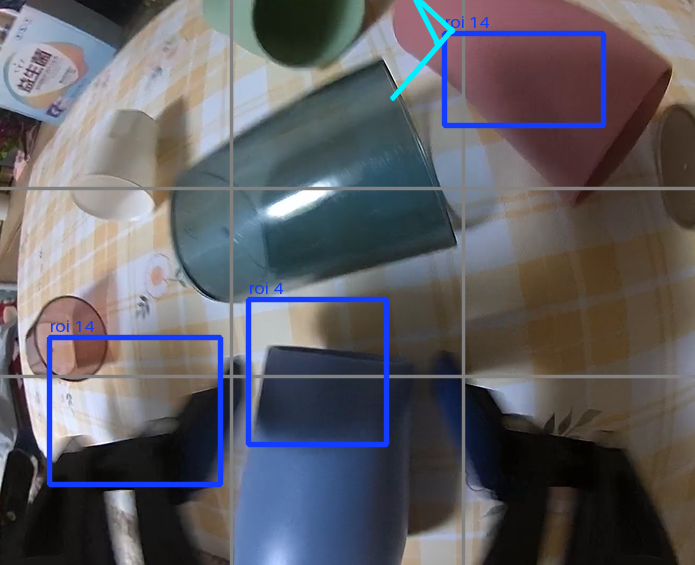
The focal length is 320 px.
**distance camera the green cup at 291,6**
145 millimetres

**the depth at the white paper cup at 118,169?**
154 millimetres

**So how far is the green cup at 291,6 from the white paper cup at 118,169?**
148 millimetres

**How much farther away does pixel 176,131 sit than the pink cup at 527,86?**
129 millimetres

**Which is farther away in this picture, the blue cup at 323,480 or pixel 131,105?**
Pixel 131,105

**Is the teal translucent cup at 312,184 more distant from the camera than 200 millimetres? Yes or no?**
No

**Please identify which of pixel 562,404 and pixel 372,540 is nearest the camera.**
Pixel 372,540

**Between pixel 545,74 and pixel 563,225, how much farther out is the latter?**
48 millimetres

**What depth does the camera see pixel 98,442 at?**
225 millimetres

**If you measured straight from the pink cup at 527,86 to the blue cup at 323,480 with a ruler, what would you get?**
132 millimetres

